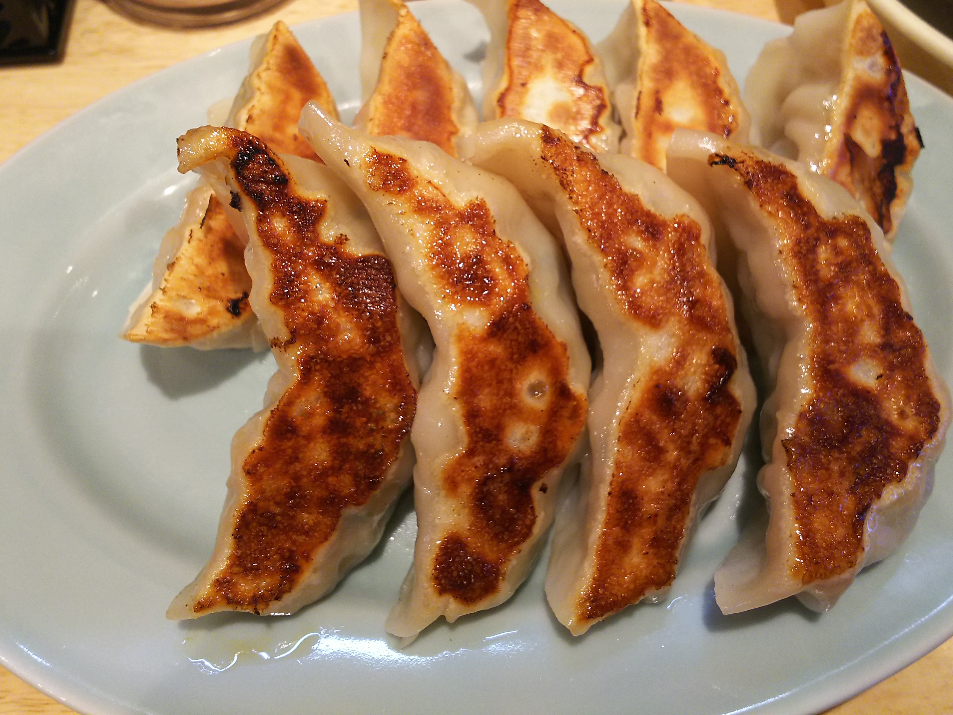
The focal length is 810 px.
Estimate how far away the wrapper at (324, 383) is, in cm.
15.8
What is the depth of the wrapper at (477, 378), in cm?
15.9
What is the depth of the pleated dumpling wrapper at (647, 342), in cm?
15.9
